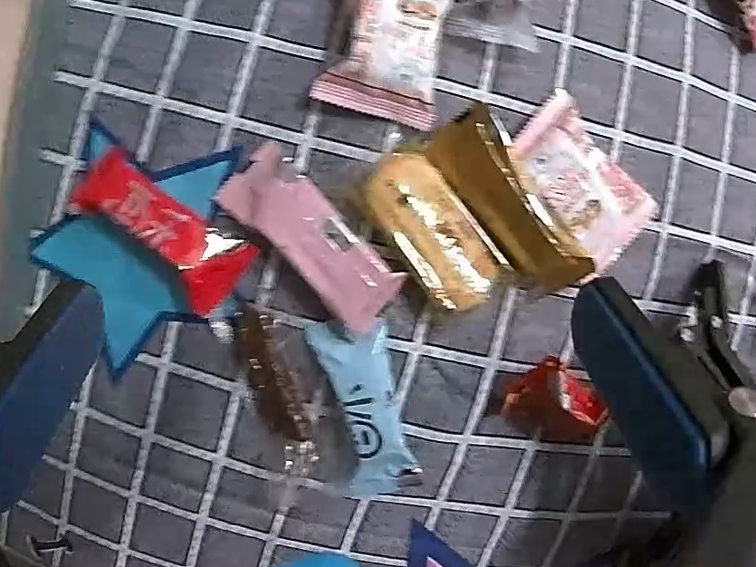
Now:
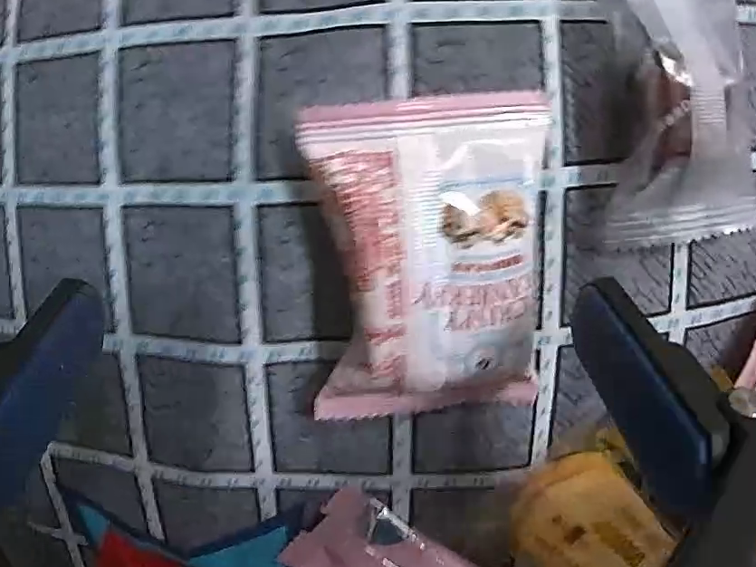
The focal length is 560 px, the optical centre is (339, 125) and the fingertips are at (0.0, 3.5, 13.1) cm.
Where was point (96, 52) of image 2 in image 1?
out of view
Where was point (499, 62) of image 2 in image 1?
out of view
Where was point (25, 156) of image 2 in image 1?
out of view
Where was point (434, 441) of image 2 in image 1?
[334, 121]
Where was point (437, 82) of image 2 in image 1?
out of view
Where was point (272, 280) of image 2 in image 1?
[281, 5]
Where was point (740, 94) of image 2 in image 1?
out of view
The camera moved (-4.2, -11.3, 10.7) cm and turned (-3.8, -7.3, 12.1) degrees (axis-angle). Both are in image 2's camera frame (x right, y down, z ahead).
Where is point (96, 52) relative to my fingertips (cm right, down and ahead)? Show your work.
Match in image 1: out of view, so can't triangulate
Estimated depth ~ 21.0 cm
Right of the camera ~ -9.8 cm
Down from the camera ~ -3.0 cm
Offset = (right, down, depth) - fingertips = (-9.8, -3.0, 21.0) - (0.0, 3.5, 13.1) = (-9.8, -6.5, 7.9) cm
Between the fingers? no
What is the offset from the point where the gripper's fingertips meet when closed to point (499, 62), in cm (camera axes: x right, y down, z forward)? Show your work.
Match in image 1: out of view, so can't triangulate
Estimated depth ~ 18.7 cm
Right of the camera ~ 5.5 cm
Down from the camera ~ -2.1 cm
Offset = (right, down, depth) - fingertips = (5.5, -2.1, 18.7) - (0.0, 3.5, 13.1) = (5.5, -5.6, 5.6) cm
Between the fingers? no
